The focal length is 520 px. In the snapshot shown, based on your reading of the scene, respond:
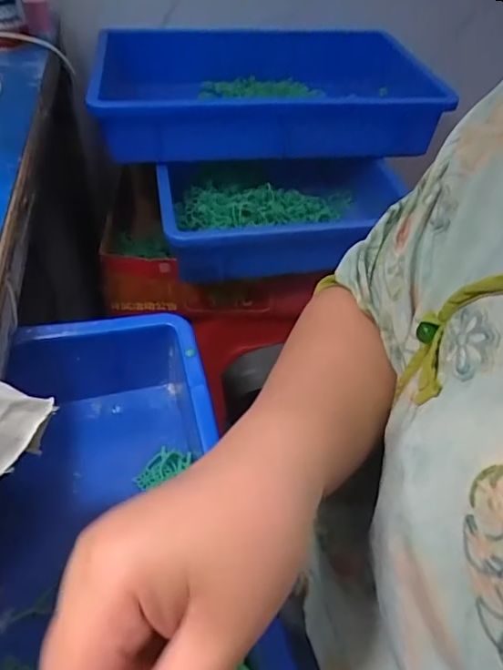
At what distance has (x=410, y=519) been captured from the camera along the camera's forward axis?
0.210 metres

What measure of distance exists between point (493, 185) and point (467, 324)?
61mm

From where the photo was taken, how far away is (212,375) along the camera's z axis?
0.772m

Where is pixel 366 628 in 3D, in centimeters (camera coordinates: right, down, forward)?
(5.8, 14.8, 26.5)

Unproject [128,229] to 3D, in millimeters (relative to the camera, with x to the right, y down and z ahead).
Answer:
(-183, -156, 780)

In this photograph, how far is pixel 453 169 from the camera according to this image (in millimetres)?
249

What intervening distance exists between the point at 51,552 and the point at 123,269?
0.362 m

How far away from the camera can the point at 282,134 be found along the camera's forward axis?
0.612 metres

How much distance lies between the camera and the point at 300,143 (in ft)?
2.044

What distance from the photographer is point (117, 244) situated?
0.775 metres

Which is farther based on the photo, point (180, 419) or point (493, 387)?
point (180, 419)

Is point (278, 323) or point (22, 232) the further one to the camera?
point (278, 323)

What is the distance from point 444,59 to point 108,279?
69.0cm

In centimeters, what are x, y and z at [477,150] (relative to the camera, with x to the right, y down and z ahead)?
(10.2, -8.3, 23.6)

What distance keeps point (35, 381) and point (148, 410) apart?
88 mm

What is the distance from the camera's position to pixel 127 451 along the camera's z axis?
399 mm

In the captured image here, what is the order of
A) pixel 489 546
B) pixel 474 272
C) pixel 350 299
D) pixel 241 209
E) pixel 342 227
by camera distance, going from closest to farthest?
pixel 489 546, pixel 474 272, pixel 350 299, pixel 342 227, pixel 241 209

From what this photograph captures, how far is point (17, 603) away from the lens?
0.320 meters

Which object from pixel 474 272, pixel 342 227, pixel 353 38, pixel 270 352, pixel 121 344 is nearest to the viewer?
pixel 474 272

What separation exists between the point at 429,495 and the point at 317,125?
50.1 cm

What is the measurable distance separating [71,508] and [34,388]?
3.78 inches

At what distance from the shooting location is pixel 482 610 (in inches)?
7.20

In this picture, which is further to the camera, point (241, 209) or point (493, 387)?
point (241, 209)
